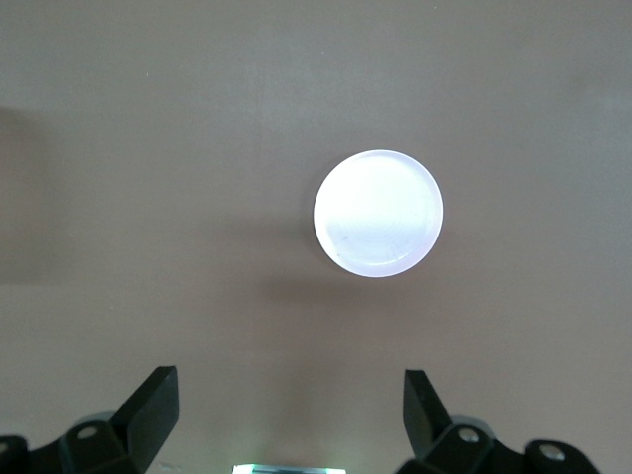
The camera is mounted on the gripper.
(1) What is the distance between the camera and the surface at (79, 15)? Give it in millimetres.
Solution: 512 mm
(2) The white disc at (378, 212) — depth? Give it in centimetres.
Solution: 56.5 cm
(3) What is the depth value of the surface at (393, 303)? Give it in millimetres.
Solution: 597 mm
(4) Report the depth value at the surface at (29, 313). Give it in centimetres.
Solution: 60.0 cm
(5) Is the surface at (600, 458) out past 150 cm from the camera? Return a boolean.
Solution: False
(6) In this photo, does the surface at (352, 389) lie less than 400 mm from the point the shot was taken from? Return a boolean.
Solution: False
